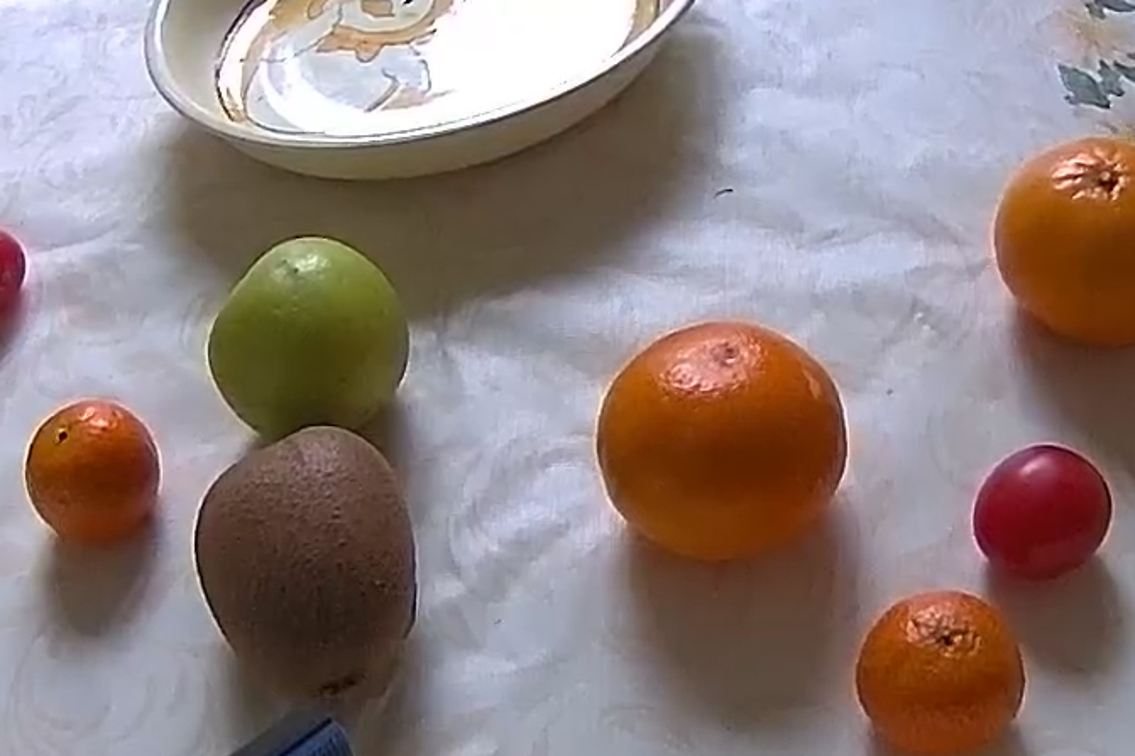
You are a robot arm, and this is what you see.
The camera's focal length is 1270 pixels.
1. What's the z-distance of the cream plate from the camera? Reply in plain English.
Around 422 millimeters.
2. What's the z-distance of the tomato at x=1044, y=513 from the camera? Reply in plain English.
Around 276 millimeters.
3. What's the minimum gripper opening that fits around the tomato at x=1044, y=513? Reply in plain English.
It measures about 31 millimeters.
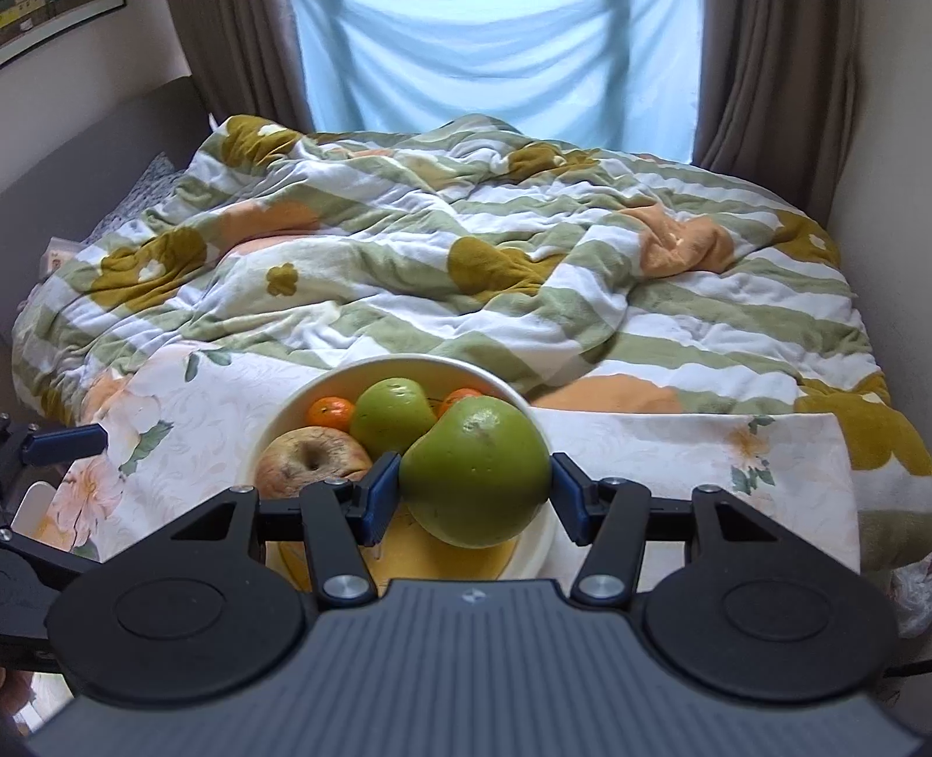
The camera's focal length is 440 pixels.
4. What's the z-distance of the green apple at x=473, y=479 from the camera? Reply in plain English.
Around 111 millimeters.
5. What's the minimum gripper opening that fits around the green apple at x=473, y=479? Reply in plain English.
It measures about 44 millimeters.
